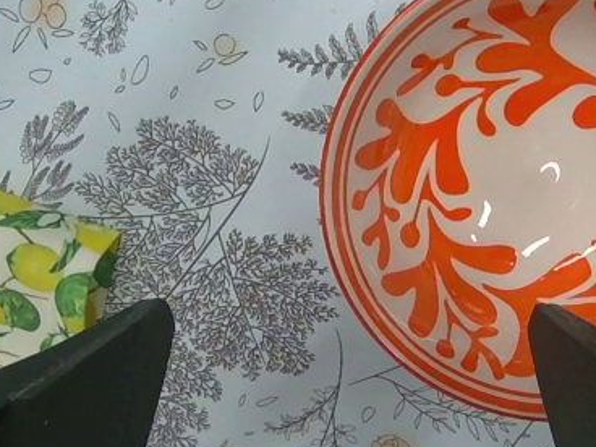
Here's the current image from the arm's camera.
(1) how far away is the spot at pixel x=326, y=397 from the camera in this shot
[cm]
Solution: It's 23.6 cm away.
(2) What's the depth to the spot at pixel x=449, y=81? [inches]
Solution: That's 7.0 in.
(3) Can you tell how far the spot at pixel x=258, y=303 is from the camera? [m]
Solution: Roughly 0.235 m.
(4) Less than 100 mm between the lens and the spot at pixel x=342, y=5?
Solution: No
